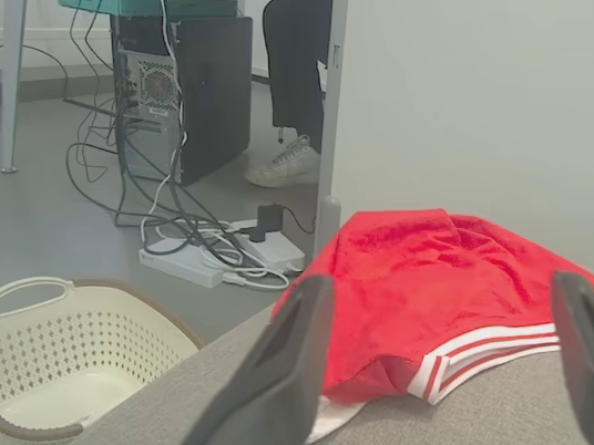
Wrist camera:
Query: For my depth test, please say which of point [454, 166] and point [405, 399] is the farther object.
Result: Point [454, 166]
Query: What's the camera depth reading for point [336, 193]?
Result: 1.016 m
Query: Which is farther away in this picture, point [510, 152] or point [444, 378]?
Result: Point [510, 152]
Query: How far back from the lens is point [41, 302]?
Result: 0.893 m
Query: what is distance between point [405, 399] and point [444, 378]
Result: 0.027 m
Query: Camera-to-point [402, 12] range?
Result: 0.843 m
